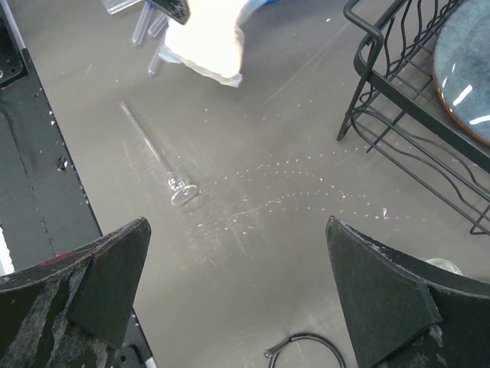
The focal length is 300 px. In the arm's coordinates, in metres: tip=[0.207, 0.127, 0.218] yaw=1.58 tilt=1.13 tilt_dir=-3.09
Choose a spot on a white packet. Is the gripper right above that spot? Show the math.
White packet: at (207, 44)
Spot straight below the gripper: (254, 249)
Error right in the image: about -0.039 m
Error up in the image: about 0.185 m
Image right, in the arm's axes = (cos(yaw), sin(yaw)) = (cos(1.58), sin(1.58)) = (-0.009, 1.000)
Image up, in the arm's axes = (-sin(yaw), cos(yaw)) = (-1.000, -0.009)
Move = error right * image right + error up * image up = -0.039 * (-0.009, 1.000) + 0.185 * (-1.000, -0.009) = (-0.185, -0.041) m
Goal = tip + move = (0.207, 0.127) + (-0.185, -0.041) = (0.022, 0.086) m
Length of the move = sqrt((-0.185)^2 + (-0.041)^2) = 0.189 m
Lined up (within 0.02 m)? 0.189 >= 0.02, so no
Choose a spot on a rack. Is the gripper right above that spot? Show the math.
Rack: at (385, 110)
Spot straight below the gripper: (254, 249)
Error right in the image: about 0.166 m
Error up in the image: about 0.169 m
Image right, in the arm's axes = (cos(yaw), sin(yaw)) = (cos(1.58), sin(1.58)) = (-0.009, 1.000)
Image up, in the arm's axes = (-sin(yaw), cos(yaw)) = (-1.000, -0.009)
Move = error right * image right + error up * image up = 0.166 * (-0.009, 1.000) + 0.169 * (-1.000, -0.009) = (-0.170, 0.164) m
Goal = tip + move = (0.207, 0.127) + (-0.170, 0.164) = (0.037, 0.291) m
Length of the move = sqrt((-0.170)^2 + 0.164^2) = 0.236 m
Lined up (within 0.02 m)? 0.236 >= 0.02, so no
